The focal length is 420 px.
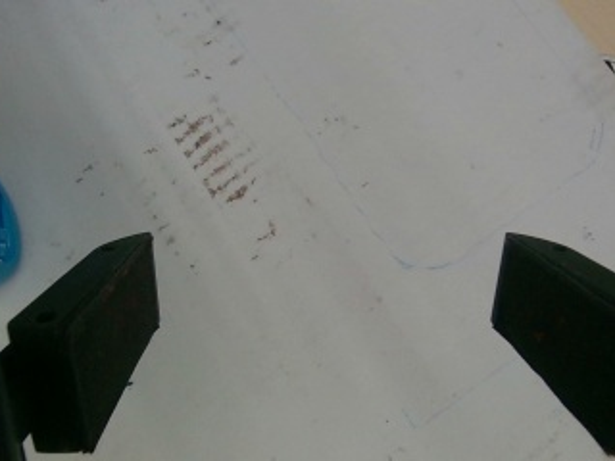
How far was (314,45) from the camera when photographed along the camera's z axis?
0.294 meters

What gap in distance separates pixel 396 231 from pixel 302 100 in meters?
0.110

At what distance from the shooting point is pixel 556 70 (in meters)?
0.301

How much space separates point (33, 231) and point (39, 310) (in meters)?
0.249

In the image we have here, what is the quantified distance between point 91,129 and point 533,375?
0.337 metres

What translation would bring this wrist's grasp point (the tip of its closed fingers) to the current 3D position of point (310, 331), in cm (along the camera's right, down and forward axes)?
(-0.1, 5.9, 16.0)

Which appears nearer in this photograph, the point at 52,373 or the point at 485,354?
the point at 52,373

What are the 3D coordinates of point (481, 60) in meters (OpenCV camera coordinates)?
(0.122, -0.120, 0.299)

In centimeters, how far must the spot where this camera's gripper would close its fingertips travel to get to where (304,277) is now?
16.5

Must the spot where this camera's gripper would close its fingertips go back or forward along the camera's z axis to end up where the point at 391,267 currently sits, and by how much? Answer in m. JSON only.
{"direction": "forward", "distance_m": 0.167}

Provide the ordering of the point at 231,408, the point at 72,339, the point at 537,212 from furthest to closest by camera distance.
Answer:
the point at 537,212, the point at 231,408, the point at 72,339

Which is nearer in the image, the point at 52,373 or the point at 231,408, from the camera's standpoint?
the point at 52,373

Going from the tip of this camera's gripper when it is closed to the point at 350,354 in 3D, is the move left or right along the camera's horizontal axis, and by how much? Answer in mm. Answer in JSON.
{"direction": "right", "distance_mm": 25}

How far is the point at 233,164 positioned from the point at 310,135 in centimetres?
5.6

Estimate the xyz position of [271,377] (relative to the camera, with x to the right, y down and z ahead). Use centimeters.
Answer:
(-2.3, 9.5, 26.8)

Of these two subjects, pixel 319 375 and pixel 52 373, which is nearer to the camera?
pixel 52 373

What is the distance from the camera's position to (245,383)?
267 millimetres

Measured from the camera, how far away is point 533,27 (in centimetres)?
30.3

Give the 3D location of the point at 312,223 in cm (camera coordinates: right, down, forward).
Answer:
(0.3, -0.5, 28.0)

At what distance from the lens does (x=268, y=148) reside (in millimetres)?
284

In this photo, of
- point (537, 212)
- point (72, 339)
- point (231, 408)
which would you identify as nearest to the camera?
point (72, 339)

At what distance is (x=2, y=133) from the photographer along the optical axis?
10.90 inches

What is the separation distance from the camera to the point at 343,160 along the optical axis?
0.286 meters

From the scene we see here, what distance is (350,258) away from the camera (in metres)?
0.279

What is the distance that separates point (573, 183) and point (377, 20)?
0.176m

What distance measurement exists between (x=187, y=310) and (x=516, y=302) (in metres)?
0.221

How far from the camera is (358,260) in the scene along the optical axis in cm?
27.9
